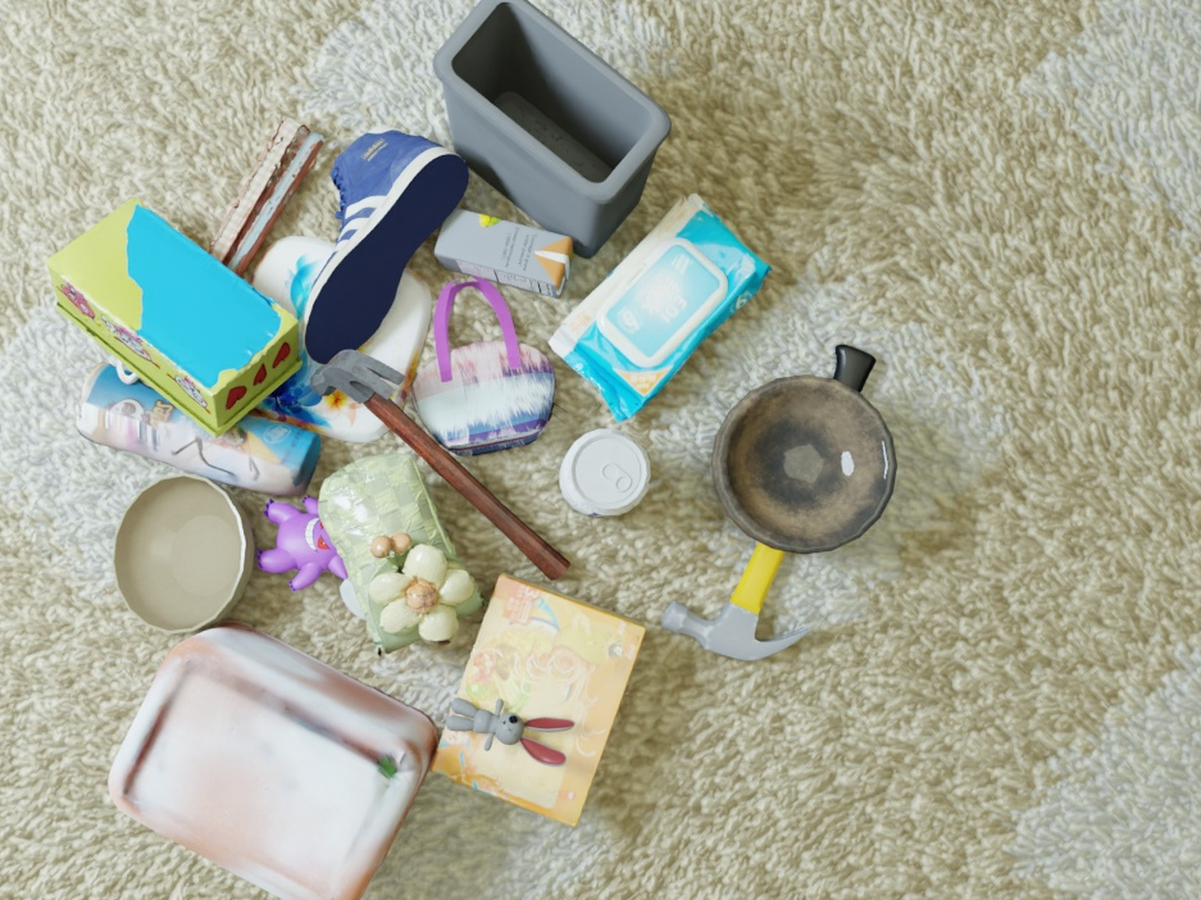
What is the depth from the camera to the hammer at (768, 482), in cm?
112.8
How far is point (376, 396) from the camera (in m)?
1.091
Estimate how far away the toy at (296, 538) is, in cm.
114.0
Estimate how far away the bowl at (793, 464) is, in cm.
108.2
